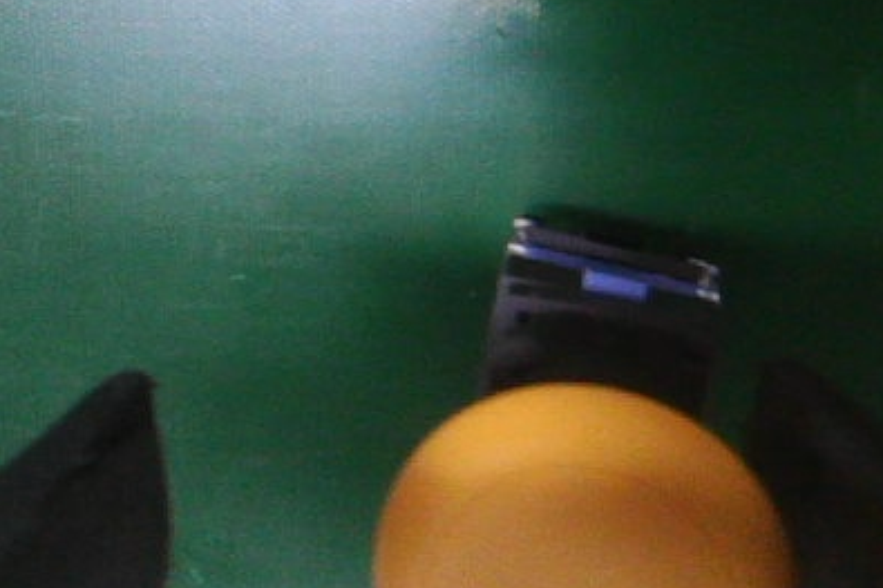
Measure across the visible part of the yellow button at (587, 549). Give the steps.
True span ≈ 3.9 cm
Endpoints: (376, 549), (787, 549)
Span in the image = 787 - 376 = 411 px
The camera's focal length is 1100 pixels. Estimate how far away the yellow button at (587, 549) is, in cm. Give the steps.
Depth = focal length × true span / span in the image = 1100 × 3.9 / 411 = 10.4 cm
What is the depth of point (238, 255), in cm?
18.0
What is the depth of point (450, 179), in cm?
17.4
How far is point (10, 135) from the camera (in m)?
0.181
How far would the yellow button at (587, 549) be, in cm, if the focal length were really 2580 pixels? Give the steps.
Depth = focal length × true span / span in the image = 2580 × 3.9 / 411 = 24.5 cm
